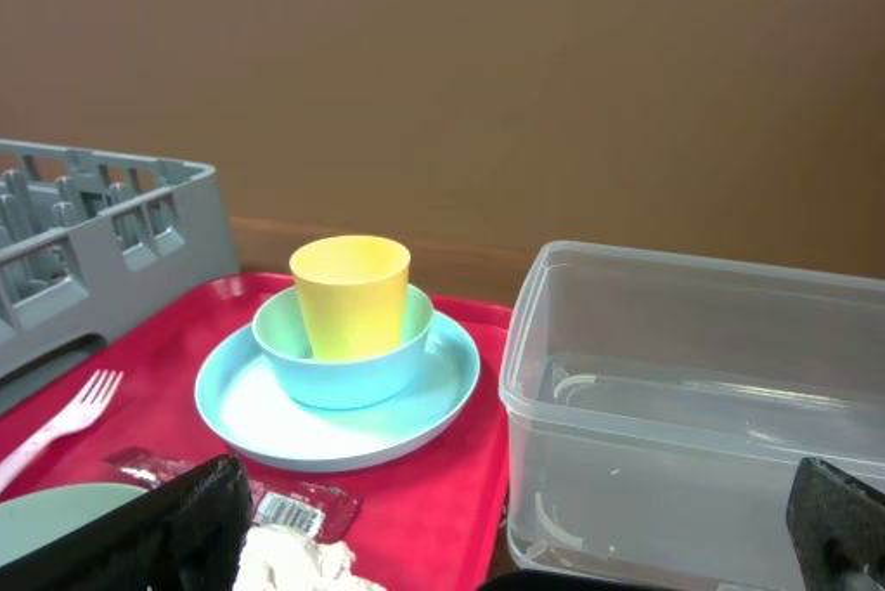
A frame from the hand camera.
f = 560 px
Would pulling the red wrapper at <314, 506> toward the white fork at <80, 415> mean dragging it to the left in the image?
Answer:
Yes.
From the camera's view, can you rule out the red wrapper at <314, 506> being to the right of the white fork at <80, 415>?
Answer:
No.
